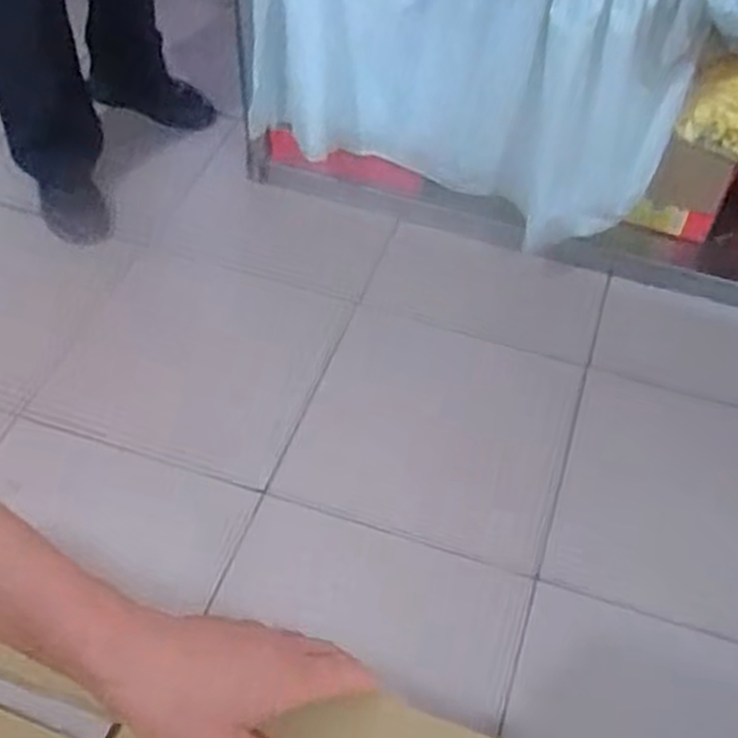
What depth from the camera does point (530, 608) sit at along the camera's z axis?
50.88 inches

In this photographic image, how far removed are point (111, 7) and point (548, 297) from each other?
107.6 centimetres

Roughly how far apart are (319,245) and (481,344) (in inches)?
16.34

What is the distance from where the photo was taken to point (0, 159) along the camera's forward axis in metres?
1.756

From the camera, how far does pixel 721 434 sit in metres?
1.486

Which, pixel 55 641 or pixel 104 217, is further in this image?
pixel 104 217

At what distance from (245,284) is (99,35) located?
672 mm

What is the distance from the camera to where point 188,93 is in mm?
1957

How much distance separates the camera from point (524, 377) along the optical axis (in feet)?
5.040

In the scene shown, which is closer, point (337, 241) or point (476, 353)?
point (476, 353)

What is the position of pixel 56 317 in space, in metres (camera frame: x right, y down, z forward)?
(-0.592, -0.099, 1.715)

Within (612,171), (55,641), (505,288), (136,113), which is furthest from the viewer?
(136,113)

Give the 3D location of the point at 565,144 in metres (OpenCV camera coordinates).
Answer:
(0.334, -0.383, 1.521)

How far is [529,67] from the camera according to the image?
1464 mm

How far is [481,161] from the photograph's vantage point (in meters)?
1.633

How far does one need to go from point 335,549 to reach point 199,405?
1.403 ft

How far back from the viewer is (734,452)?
4.795ft

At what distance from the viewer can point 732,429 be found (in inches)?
58.71

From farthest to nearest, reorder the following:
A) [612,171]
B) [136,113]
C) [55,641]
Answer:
[136,113]
[612,171]
[55,641]

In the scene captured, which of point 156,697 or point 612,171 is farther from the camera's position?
point 612,171

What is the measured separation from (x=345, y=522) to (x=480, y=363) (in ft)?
1.305

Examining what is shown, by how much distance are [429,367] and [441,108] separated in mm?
455

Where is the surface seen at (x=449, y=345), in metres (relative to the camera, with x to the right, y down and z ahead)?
(0.144, -0.043, 1.595)
